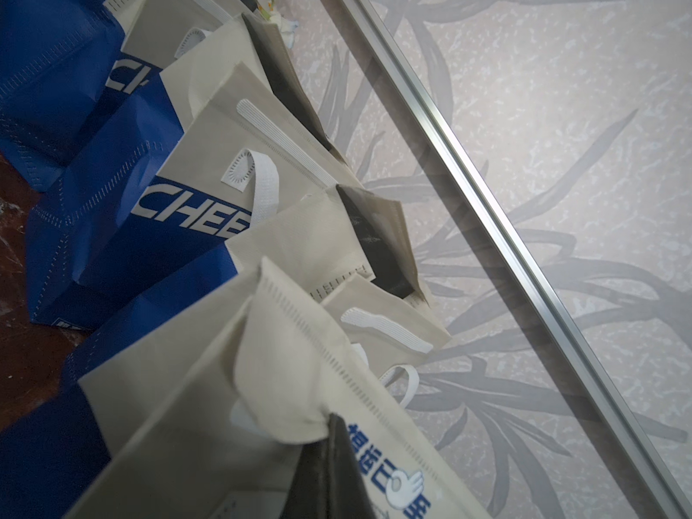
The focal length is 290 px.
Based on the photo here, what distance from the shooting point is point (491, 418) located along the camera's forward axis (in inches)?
18.77

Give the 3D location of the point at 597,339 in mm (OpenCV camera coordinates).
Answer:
(350, 104, 434)

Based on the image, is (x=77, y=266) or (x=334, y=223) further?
(x=77, y=266)

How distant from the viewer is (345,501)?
62mm

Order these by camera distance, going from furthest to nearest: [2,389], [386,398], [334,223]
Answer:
[2,389], [334,223], [386,398]

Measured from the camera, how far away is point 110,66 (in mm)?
224

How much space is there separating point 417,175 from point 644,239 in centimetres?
30.2

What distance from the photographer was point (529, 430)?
46.5 centimetres

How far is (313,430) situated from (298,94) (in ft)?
0.75

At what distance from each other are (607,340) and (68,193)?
2.147 ft

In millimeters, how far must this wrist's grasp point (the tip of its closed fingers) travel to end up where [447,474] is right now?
46

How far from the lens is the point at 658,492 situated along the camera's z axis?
396 mm

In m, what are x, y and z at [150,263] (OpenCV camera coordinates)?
(-0.155, 0.003, 0.219)

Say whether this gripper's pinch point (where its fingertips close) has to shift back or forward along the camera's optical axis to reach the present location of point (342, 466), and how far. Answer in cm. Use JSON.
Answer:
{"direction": "back", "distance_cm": 2.3}

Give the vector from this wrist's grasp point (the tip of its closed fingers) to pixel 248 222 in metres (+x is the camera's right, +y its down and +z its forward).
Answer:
(-0.084, -0.083, 0.167)

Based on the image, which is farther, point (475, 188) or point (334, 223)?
point (475, 188)

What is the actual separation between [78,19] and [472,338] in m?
0.57

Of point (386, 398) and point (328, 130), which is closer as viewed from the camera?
point (386, 398)

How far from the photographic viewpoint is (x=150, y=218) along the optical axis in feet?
0.63

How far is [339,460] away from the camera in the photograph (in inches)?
2.86

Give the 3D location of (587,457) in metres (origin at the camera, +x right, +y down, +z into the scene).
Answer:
(0.349, 0.269, 0.449)

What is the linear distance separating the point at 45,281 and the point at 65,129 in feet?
0.42

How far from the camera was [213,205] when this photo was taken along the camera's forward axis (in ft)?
0.73

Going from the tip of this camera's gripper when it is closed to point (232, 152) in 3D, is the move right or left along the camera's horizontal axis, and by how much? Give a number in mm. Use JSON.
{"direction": "left", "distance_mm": 76}

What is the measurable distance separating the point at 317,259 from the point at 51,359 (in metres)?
0.25

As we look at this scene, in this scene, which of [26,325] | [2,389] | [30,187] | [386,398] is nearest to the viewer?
[386,398]

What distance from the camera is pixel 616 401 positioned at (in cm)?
39.6
